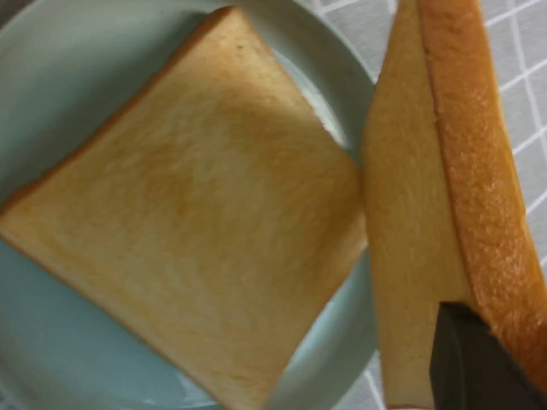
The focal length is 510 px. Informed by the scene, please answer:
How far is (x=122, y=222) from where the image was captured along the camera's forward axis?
169 millimetres

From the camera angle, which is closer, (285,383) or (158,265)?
(158,265)

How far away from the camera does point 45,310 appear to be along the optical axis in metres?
0.179

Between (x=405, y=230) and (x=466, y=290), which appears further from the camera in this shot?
(x=405, y=230)

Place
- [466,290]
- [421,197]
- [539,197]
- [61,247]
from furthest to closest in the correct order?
[539,197] > [61,247] > [421,197] > [466,290]

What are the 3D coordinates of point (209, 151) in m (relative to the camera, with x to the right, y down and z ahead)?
(-0.023, -0.019, 0.186)

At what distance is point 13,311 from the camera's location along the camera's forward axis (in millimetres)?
172

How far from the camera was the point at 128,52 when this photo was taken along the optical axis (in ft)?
0.636

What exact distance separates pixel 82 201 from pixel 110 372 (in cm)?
7.0

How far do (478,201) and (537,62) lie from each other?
32.1 centimetres

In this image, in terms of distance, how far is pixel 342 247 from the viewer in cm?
22.2

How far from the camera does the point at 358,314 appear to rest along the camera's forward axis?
0.273 m

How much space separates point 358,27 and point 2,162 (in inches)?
7.51

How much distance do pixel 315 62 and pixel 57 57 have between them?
0.361 ft

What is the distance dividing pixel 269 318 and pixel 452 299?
105mm

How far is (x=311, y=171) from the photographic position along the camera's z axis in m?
0.212

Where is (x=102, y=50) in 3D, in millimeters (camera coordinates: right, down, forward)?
(-62, -56, 190)

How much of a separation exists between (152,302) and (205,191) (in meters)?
0.043

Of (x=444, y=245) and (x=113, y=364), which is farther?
(x=113, y=364)

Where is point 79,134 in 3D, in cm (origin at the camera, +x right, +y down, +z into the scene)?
(-6.7, -2.4, 18.1)

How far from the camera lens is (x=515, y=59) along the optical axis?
1.156 feet

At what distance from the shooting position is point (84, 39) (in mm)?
187

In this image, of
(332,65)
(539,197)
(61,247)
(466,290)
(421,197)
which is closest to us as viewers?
(466,290)
